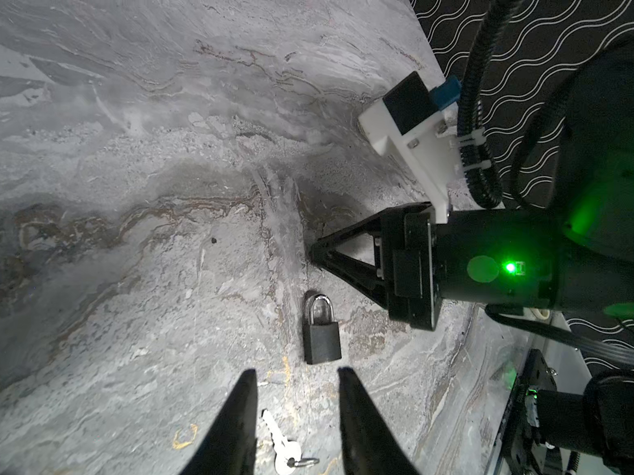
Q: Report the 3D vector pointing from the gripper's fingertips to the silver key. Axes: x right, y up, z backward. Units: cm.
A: (-1.2, -9.5, -10.0)
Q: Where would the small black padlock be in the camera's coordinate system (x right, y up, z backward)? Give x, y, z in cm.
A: (1.6, -8.1, -22.2)
